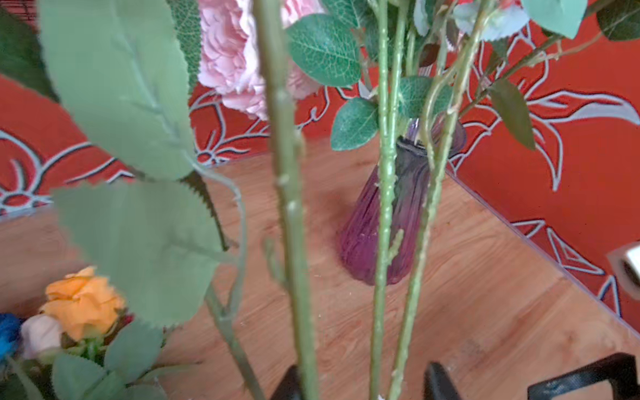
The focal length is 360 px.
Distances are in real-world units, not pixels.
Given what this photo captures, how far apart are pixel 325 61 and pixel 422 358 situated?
0.381m

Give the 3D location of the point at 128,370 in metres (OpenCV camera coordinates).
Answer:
(-0.169, 0.142, 0.364)

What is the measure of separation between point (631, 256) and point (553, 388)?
0.102 m

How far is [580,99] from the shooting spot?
536mm

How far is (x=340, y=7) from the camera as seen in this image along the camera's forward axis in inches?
6.27

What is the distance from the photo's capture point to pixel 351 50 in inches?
6.24

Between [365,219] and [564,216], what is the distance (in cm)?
41.2

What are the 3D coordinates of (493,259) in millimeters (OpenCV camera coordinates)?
(280, 87, 561)

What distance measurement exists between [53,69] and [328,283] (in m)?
0.438

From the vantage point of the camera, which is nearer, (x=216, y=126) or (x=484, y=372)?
(x=484, y=372)

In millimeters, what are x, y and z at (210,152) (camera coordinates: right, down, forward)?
(-177, -77, 629)

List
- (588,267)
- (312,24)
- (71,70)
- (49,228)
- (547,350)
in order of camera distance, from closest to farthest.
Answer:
(71,70), (312,24), (547,350), (49,228), (588,267)

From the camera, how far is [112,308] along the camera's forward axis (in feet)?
1.207

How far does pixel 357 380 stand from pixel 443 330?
130 mm

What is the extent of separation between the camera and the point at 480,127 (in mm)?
703

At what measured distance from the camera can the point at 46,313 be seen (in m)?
0.365

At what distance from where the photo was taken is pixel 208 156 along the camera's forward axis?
631 millimetres

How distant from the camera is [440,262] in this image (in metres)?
0.541

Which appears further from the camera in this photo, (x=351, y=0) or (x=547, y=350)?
(x=547, y=350)

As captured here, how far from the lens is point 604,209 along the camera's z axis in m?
0.552

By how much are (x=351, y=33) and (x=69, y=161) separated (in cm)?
49.7

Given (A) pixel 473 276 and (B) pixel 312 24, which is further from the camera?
(A) pixel 473 276

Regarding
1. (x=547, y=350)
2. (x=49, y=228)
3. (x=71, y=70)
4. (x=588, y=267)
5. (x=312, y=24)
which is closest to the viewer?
(x=71, y=70)
